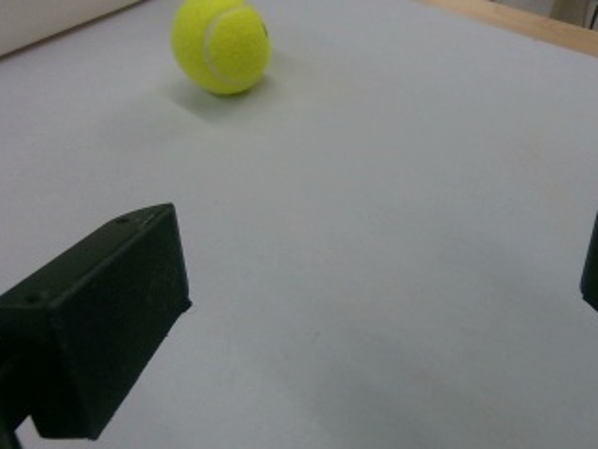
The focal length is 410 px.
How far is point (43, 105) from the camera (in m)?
0.29
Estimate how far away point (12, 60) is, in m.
0.34
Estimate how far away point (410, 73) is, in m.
0.32
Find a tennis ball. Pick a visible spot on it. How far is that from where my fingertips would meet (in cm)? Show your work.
Where the fingertips would meet: at (386, 247), depth ~ 11.2 cm
Tennis ball: at (219, 32), depth ~ 25.7 cm
Ahead = object depth - fingertip depth = 25.7 - 11.2 = 14.5 cm
Right of the fingertips ~ -9.4 cm
Down from the fingertips ~ -12.8 cm
Distance = sqrt(ahead**2 + right**2 + down**2) = sqrt(14.5**2 + (-9.4)**2 + (-12.8)**2) = 21.5 cm
